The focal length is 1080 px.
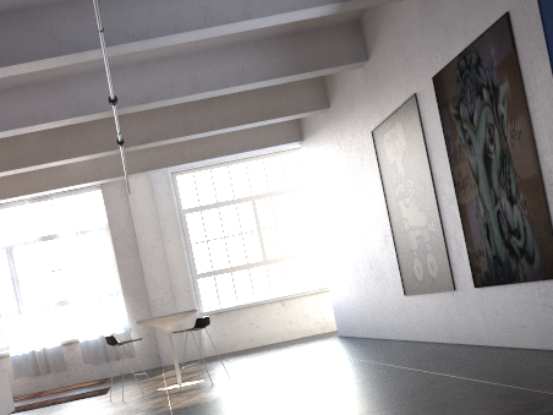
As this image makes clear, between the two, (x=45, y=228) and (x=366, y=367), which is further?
(x=45, y=228)

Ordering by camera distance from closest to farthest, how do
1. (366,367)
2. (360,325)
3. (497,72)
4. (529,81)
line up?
(529,81), (497,72), (366,367), (360,325)

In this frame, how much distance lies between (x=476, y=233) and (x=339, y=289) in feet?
26.1

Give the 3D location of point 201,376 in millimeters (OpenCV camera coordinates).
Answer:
(-1062, 2387, 15175)

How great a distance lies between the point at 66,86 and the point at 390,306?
519 centimetres

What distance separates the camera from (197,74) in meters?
13.2

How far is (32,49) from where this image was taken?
10.1 meters

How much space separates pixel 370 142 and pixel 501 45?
519 centimetres

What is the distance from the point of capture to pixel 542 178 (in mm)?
8631

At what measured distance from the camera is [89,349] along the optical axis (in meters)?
20.8

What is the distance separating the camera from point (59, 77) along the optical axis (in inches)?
511

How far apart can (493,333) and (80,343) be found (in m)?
11.9

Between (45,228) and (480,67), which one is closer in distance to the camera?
(480,67)

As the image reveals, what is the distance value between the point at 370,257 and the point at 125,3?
253 inches

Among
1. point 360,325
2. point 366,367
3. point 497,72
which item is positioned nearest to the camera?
point 497,72

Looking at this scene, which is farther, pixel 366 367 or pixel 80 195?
pixel 80 195

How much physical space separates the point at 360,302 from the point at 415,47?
6.16 meters

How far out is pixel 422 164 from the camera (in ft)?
39.0

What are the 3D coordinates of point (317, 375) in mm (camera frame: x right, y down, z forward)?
(429, 1749, 11255)

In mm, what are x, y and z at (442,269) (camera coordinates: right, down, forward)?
(1785, 683, 11855)

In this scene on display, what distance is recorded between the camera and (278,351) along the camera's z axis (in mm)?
17794

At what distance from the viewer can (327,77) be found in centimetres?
1608

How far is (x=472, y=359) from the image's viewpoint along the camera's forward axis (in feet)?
31.5
